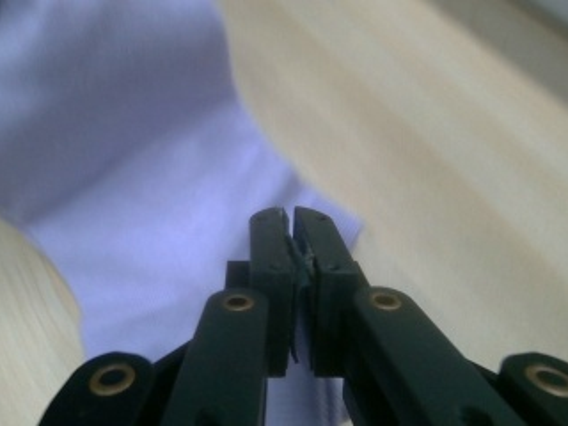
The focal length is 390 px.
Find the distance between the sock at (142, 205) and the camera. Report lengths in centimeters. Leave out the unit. 10.6
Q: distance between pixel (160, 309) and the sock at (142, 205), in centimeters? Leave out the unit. 3.0
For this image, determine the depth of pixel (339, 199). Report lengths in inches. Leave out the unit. 5.5
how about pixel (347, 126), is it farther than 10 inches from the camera No
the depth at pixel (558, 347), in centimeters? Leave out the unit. 12.4
